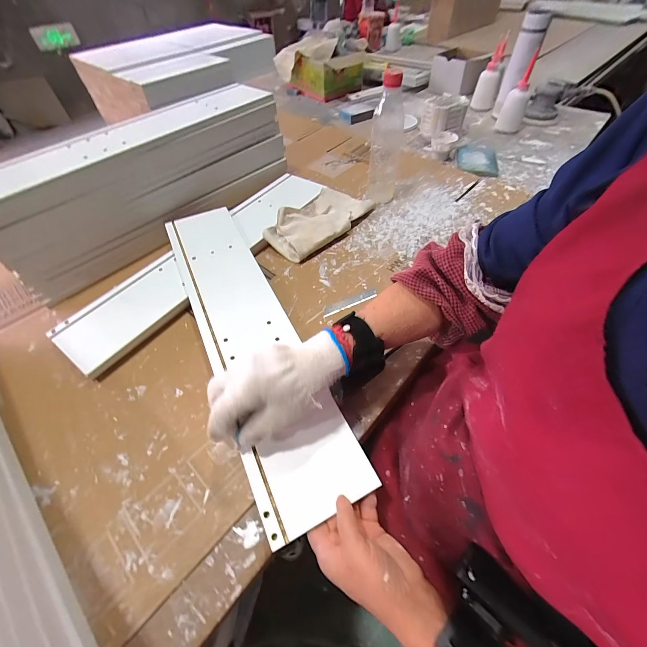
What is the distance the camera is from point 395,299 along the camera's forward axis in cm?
31.1

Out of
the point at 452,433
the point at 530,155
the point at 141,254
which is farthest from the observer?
the point at 530,155

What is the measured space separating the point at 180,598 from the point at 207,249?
0.46m

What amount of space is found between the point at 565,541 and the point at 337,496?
0.665 ft

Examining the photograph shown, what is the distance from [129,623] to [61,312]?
1.507ft

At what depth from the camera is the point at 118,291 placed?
49.1 centimetres

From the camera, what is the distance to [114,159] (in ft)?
1.53

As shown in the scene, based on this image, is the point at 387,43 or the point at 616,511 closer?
the point at 616,511

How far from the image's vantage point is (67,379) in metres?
0.42

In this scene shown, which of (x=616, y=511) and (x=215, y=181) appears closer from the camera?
(x=616, y=511)

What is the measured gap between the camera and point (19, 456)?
360mm

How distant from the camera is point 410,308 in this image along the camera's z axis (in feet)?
1.00

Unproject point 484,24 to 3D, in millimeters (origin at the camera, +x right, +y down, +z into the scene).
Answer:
(887, -1650, 1662)

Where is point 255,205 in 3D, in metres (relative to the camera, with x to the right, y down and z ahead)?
(-0.143, -0.251, 0.638)

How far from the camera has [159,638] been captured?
0.27 m

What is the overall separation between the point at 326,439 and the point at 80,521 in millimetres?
274

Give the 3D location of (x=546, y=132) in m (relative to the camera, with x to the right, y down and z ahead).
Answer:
(0.616, -0.528, 0.833)

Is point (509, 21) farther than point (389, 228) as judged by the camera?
Yes

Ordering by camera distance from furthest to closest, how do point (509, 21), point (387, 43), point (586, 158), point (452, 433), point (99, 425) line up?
point (509, 21), point (387, 43), point (99, 425), point (452, 433), point (586, 158)

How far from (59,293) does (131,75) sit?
1.59 metres

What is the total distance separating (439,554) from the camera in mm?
294

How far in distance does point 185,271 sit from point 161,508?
1.100ft

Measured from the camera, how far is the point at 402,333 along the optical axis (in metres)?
0.31
